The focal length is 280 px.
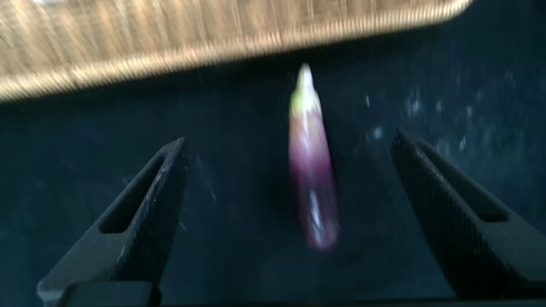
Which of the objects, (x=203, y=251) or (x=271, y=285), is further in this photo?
(x=271, y=285)

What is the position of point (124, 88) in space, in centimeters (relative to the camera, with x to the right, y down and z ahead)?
(-12.4, -5.5, 23.6)

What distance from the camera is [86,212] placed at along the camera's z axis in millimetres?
264

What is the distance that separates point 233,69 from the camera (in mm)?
243

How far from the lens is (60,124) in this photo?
9.40 inches

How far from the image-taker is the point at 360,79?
0.852ft

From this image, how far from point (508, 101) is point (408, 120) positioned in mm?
113

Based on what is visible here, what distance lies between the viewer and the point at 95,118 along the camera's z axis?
24.1 centimetres

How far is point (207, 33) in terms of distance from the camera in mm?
223

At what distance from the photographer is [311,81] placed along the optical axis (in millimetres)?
253

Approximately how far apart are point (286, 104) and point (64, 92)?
19.2 cm

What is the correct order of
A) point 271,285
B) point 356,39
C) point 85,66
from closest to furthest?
point 85,66
point 356,39
point 271,285

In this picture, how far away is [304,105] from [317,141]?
3.3 centimetres

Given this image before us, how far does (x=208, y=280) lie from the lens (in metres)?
0.307

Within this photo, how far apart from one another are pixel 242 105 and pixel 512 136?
0.297 metres

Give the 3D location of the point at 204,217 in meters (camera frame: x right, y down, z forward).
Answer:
(-0.065, 0.067, 0.283)

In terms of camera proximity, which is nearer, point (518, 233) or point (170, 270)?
point (518, 233)

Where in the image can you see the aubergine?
(311,171)
